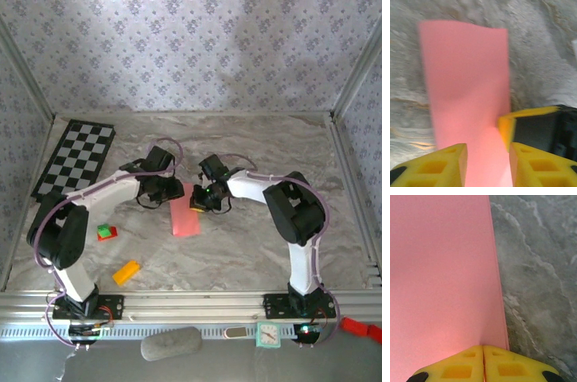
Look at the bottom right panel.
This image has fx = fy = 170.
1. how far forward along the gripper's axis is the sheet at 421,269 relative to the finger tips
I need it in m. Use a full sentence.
Measured along the approach axis, the fingertips are short of the sheet at 421,269 by 0.017 metres.
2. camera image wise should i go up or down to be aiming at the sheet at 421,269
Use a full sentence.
To be aimed dead at the sheet at 421,269, I should move in my camera view up.
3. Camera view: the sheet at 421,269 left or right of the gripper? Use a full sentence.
Horizontally, the sheet at 421,269 is offset from the gripper to the left.
